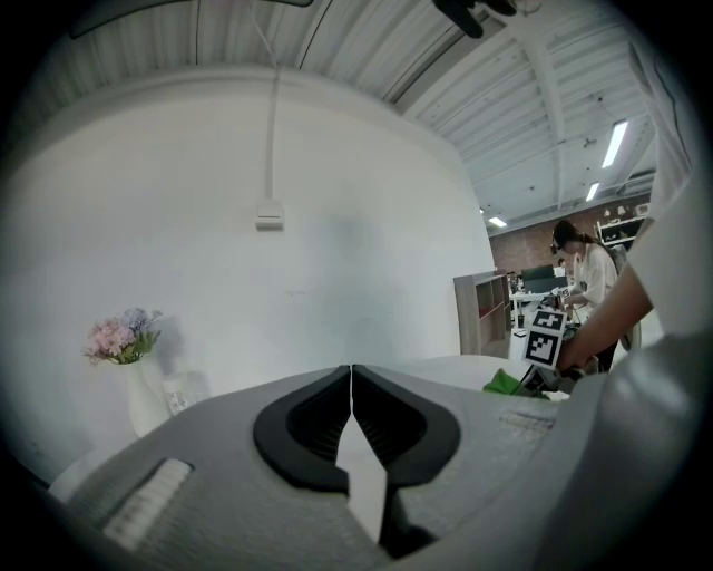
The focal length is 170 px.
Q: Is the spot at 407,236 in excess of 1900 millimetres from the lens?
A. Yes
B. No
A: B
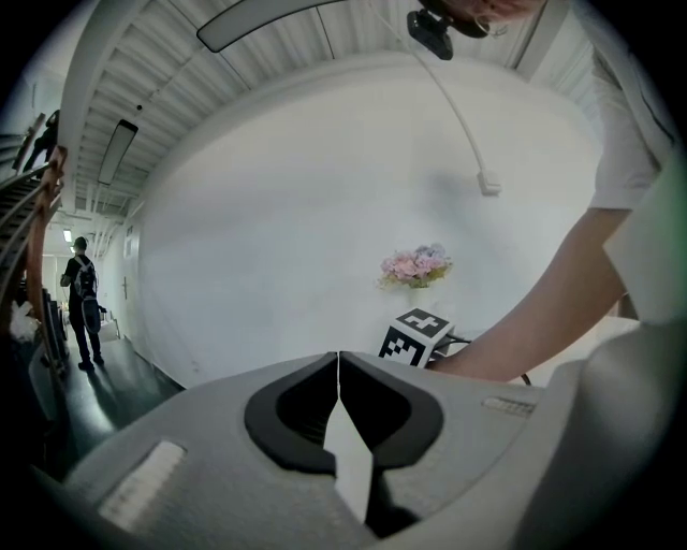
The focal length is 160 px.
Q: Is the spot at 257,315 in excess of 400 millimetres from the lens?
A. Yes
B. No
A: A
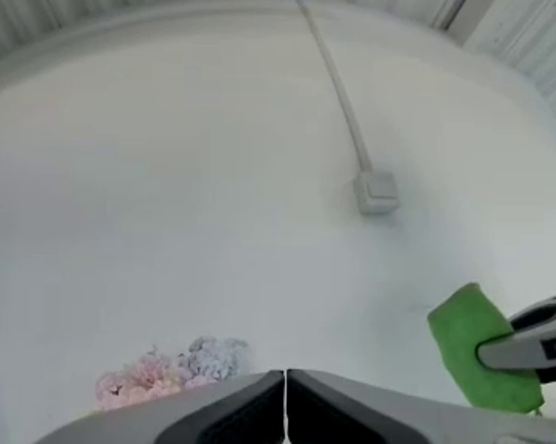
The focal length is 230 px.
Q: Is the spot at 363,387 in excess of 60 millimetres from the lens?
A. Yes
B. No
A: A
